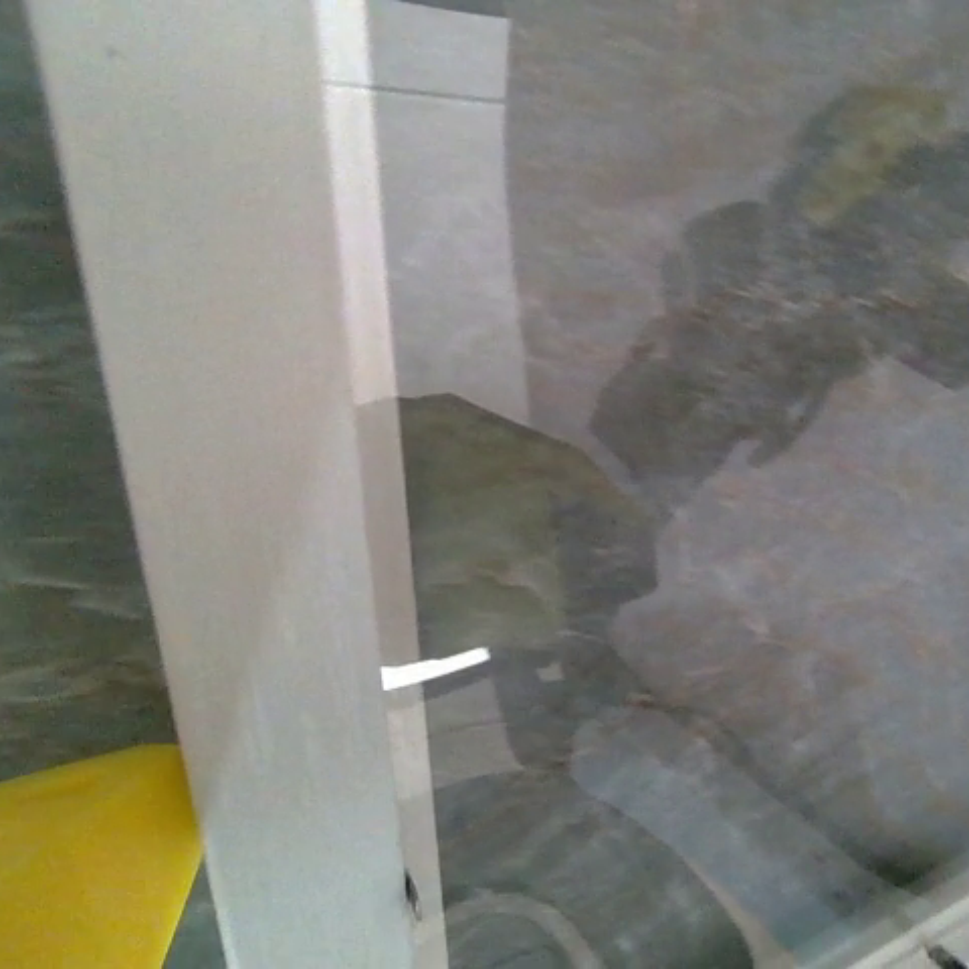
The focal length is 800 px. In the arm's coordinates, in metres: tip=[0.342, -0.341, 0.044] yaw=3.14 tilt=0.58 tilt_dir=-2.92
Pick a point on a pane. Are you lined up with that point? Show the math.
Pane: at (61, 651)
Going straight down, the gripper lands at: (514, 677)
Error right in the picture ~ -0.052 m
Error up in the picture ~ 0.020 m
Picture right, in the arm's axes = (cos(yaw), sin(yaw)) = (cos(3.14), sin(3.14)) = (-1.000, 0.002)
Picture up, in the arm's axes = (-sin(yaw), cos(yaw)) = (-0.002, -1.000)
Move = error right * picture right + error up * picture up = -0.052 * (-1.000, 0.002) + 0.020 * (-0.002, -1.000) = (0.052, -0.020) m
Target = tip + move = (0.342, -0.341) + (0.052, -0.020) = (0.394, -0.361) m
Distance to move = sqrt(0.052**2 + (-0.020)**2) = 0.056 m
Lined up (within 0.02 m)? 0.056 >= 0.02, so no
